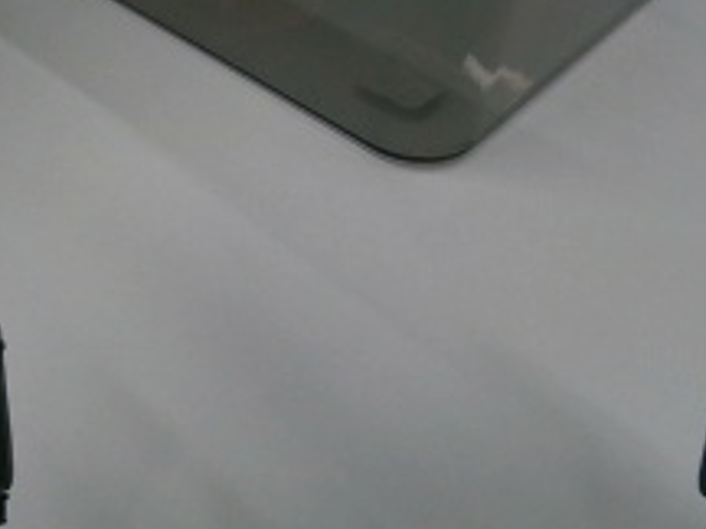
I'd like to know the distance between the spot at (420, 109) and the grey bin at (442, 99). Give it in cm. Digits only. 0.9
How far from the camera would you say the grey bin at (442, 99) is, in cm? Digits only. 22.3
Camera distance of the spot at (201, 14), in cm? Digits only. 24.1
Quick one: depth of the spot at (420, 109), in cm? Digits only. 21.9
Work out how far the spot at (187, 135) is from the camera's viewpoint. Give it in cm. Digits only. 20.3
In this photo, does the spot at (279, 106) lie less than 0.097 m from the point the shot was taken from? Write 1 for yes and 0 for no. 0
